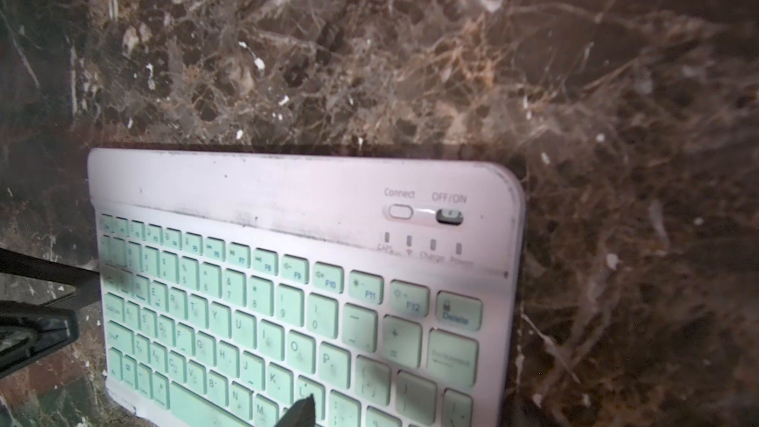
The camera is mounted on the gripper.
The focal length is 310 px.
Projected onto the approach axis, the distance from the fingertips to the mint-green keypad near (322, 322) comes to 0.026 m.
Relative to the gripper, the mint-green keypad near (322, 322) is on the left.
